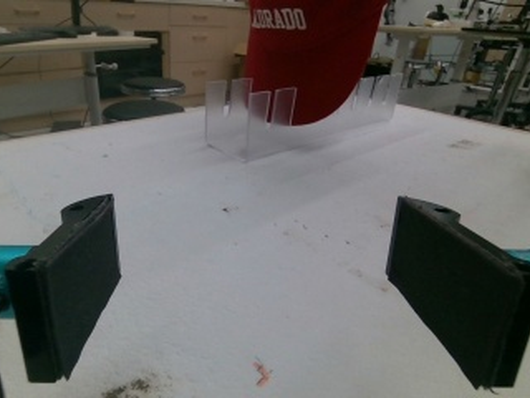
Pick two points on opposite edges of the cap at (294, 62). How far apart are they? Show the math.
Physical size ≈ 12.4 cm
Opposite edges: (247, 62), (365, 62)
Size in the image = 365 - 247 = 118 px
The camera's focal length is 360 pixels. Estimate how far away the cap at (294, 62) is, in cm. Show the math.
Depth = focal length · physical size / size in the image = 360 · 12.4 / 118 = 37.8 cm
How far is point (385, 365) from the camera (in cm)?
15.6
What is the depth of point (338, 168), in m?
0.356
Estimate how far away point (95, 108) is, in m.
1.957
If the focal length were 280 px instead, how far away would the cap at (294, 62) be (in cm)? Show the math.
Depth = focal length · physical size / size in the image = 280 · 12.4 / 118 = 29.4 cm
